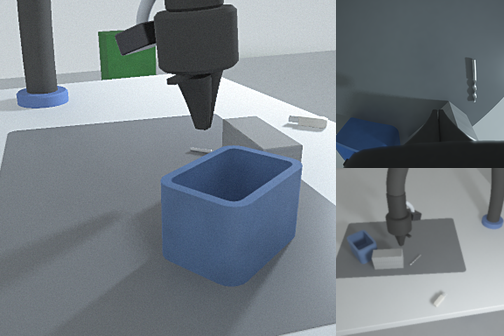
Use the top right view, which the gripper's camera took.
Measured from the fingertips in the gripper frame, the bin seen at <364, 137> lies 10.7 centimeters to the left, 5.6 centimeters down and 1.2 centimeters forward.
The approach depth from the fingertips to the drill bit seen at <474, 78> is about 4.8 centimeters.
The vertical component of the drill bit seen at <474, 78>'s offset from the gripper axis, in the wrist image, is 2.4 centimeters up.
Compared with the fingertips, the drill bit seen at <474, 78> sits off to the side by 5.0 centimeters to the right.
